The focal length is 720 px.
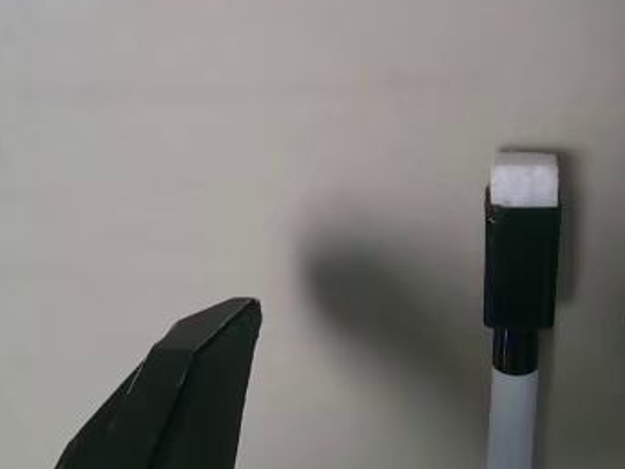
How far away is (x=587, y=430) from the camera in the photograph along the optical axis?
13.7 cm

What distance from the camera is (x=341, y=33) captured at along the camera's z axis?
0.118m

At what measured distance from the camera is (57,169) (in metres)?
0.140

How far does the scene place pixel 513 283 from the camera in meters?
0.120

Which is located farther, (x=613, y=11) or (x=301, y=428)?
(x=301, y=428)

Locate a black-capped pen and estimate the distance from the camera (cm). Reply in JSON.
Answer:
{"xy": [519, 268], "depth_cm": 11.9}

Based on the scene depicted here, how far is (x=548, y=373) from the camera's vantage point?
134 millimetres

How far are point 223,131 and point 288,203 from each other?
0.017 meters

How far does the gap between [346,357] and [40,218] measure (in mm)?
66

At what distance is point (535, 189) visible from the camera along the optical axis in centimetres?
11.5

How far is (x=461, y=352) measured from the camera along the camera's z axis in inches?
5.37

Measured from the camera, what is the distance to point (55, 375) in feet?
0.525

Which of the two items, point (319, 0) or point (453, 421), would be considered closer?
point (319, 0)

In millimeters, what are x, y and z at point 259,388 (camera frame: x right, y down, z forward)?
(-11, 32, 150)

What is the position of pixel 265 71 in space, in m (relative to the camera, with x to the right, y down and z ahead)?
(-0.008, -0.028, 0.124)

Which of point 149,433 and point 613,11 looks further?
point 613,11

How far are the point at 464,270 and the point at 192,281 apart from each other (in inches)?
2.09
